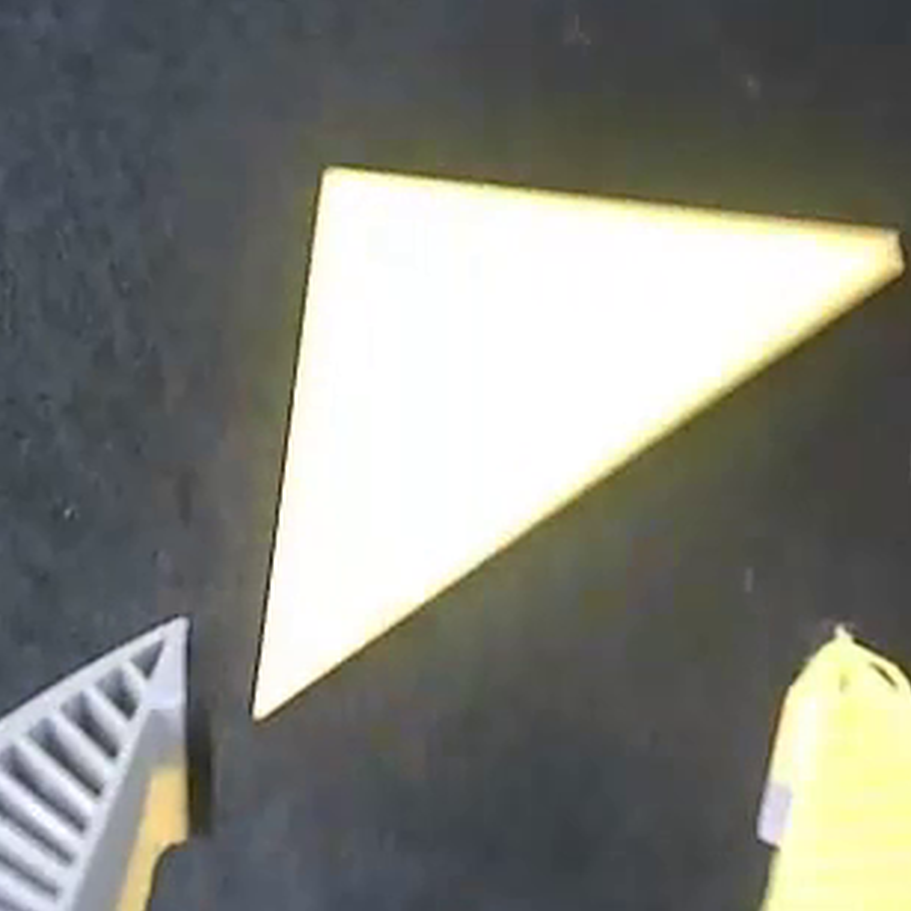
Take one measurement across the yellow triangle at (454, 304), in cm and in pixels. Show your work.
True span: about 4.8 cm
Endpoints: (363, 173), (584, 489)
Apparent span = sqrt((584 - 363)^2 + (489 - 173)^2) = 386 px
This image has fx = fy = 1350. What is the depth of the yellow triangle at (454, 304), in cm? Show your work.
Distance = focal length * true span / apparent span = 1350 * 4.8 / 386 = 16.8 cm
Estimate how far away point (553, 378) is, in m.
0.167
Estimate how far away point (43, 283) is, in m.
0.168
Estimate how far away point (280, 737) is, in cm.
17.8
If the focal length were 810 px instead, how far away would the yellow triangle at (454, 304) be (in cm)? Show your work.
Distance = focal length * true span / apparent span = 810 * 4.8 / 386 = 10.1 cm
